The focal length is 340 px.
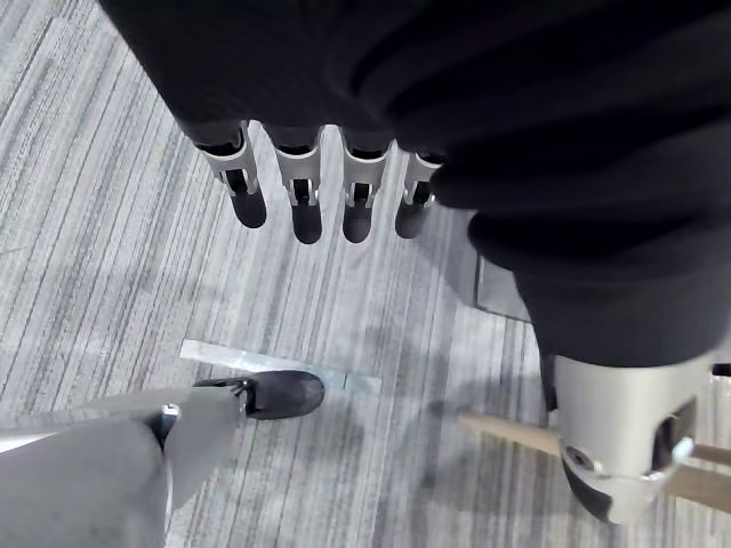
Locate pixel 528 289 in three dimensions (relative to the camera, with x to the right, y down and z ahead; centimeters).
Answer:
(3.4, 0.1, 7.7)

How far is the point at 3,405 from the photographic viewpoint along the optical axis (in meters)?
0.454

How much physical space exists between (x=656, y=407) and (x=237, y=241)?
1.849 ft

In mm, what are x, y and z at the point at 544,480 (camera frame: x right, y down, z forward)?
(299, 345, 609)

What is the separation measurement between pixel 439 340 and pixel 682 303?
0.547 meters

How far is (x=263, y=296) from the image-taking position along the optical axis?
0.555m

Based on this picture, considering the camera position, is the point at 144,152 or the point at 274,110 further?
the point at 144,152

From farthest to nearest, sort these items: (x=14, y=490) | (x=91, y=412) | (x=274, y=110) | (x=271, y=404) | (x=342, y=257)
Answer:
(x=342, y=257), (x=271, y=404), (x=91, y=412), (x=14, y=490), (x=274, y=110)

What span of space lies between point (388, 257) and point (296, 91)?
1.812 ft

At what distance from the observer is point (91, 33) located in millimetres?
573

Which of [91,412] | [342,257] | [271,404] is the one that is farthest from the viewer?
[342,257]

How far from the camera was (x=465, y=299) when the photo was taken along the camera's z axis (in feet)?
2.091

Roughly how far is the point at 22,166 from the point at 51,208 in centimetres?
8.1

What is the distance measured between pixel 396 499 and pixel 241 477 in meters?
0.239

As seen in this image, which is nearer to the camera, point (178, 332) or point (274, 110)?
point (274, 110)

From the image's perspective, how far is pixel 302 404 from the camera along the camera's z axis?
50.6 centimetres

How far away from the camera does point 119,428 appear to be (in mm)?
172

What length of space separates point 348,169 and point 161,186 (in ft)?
1.804

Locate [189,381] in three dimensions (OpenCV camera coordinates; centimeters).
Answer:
(-27.2, 14.4, 51.0)

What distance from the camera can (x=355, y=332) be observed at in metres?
0.578

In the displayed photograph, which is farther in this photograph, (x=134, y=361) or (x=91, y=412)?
(x=134, y=361)

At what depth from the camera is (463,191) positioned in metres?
0.064

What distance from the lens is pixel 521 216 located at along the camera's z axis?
0.213 feet
